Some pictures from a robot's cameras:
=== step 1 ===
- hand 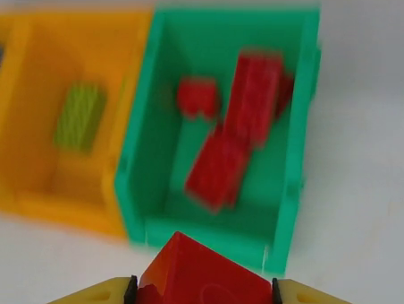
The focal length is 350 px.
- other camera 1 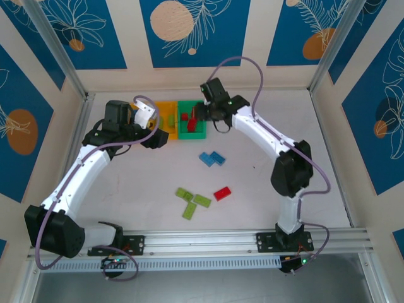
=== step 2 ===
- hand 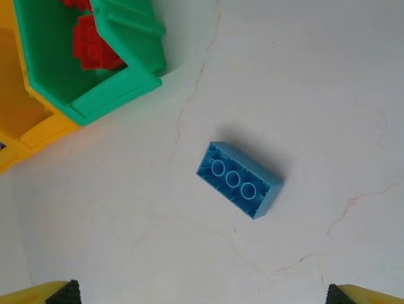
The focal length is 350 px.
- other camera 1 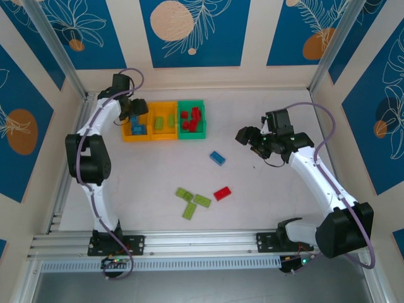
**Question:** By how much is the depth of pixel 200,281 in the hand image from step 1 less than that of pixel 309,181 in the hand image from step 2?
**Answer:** 177 millimeters

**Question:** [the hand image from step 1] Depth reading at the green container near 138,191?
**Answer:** 253 millimeters

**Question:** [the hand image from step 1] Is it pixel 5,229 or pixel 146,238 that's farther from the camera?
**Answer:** pixel 5,229

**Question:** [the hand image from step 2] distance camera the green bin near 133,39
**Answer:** 301 millimeters

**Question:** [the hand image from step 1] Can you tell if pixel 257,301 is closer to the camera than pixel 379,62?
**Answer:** yes

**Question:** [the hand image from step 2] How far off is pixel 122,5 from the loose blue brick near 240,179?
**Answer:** 171 millimeters

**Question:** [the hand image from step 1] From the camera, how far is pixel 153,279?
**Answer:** 83 millimeters

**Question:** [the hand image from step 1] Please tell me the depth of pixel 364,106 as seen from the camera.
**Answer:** 288 millimeters

